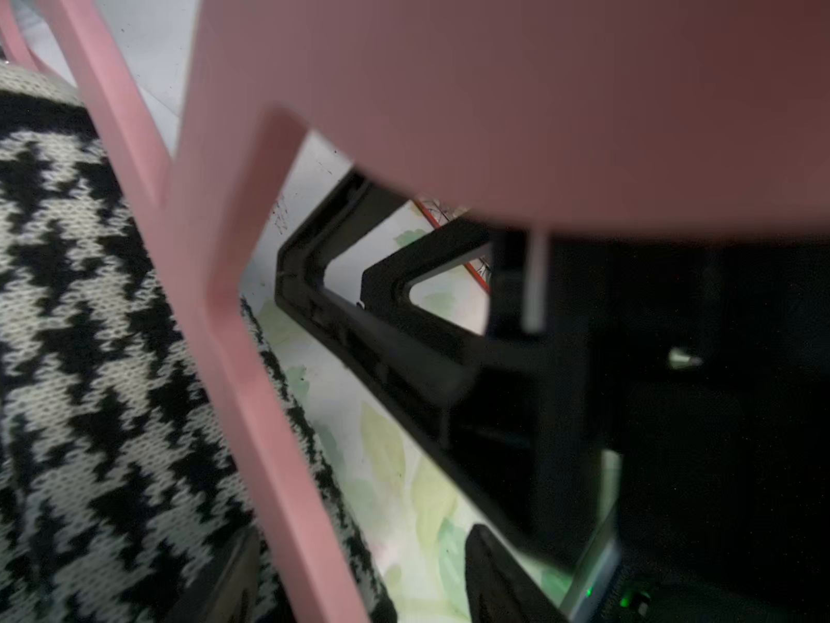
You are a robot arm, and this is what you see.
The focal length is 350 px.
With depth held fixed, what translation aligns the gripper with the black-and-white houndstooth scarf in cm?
left: 8.5 centimetres, up: 0.3 centimetres

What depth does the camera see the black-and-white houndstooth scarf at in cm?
about 9.8 centimetres

